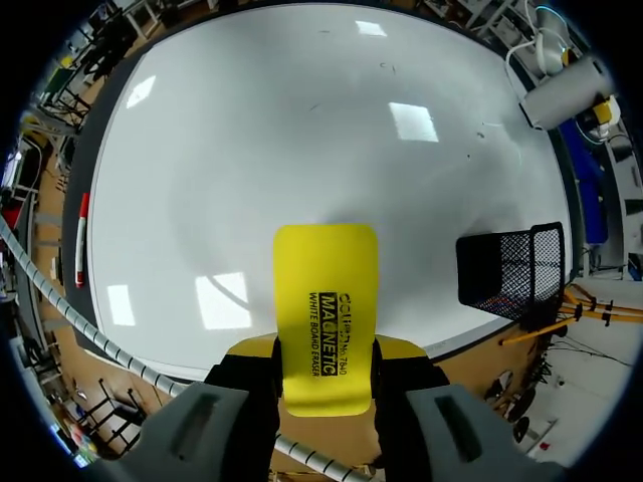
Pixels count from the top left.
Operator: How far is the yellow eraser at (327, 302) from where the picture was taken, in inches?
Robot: 3.8 inches
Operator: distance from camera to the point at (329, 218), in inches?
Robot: 7.1 inches
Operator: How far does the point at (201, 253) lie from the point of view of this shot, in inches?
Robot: 6.7 inches
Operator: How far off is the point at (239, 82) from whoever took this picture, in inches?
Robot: 7.0 inches
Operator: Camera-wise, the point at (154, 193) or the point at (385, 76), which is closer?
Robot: The point at (154, 193)
